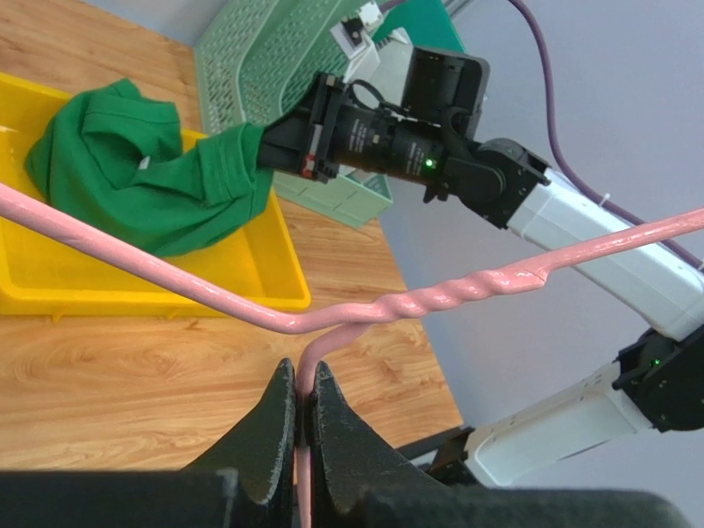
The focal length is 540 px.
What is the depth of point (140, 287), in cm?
59.6
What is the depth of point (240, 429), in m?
0.097
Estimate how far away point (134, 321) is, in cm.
57.4
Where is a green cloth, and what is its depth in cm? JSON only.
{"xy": [173, 206], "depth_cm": 58.0}
